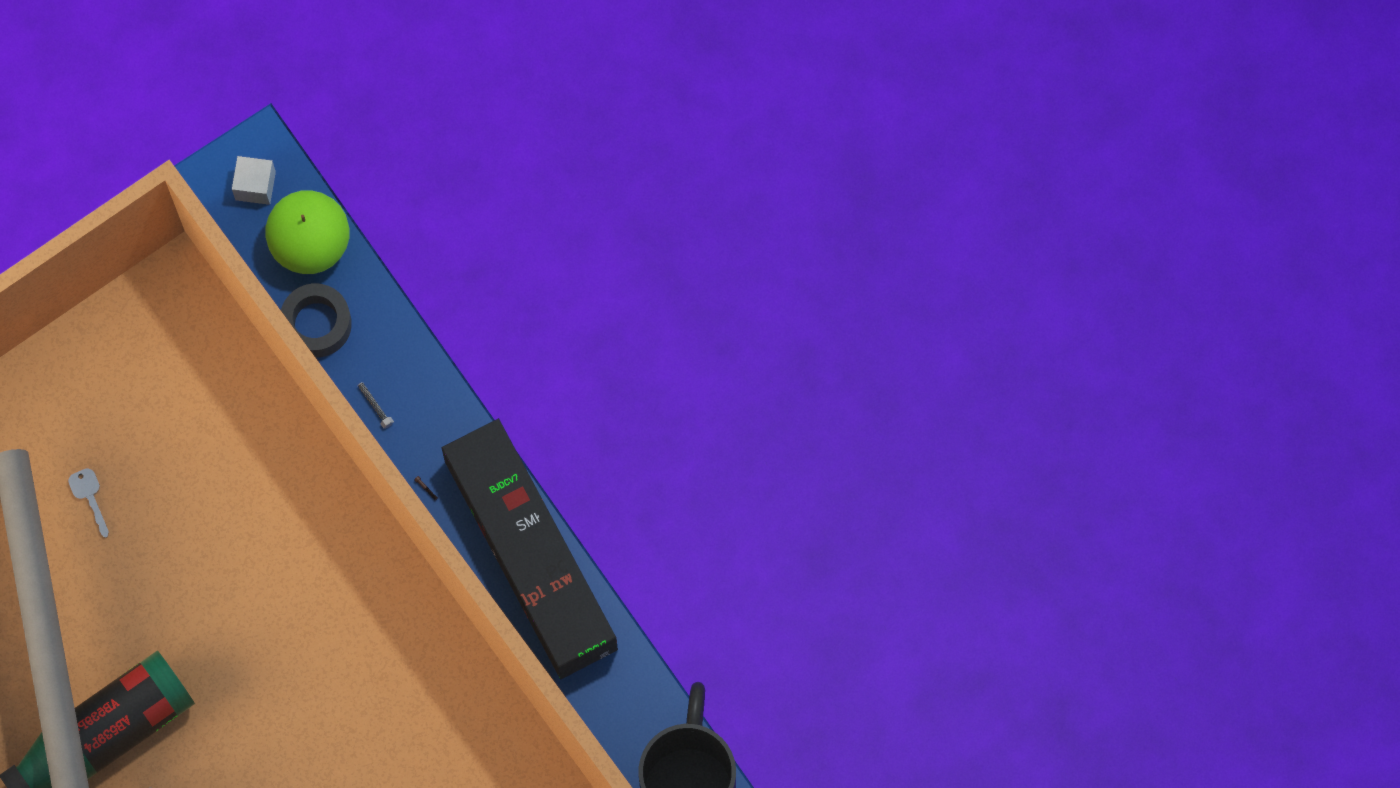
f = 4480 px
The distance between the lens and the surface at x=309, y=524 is 3.2 meters.
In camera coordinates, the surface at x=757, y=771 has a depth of 4.0 meters.
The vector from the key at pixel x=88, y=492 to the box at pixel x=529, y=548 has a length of 0.3 meters.
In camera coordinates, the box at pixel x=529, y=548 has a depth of 3.2 meters.
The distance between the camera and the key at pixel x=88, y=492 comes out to 3.2 meters.
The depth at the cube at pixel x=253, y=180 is 3.2 meters.
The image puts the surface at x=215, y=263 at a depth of 3.2 meters.
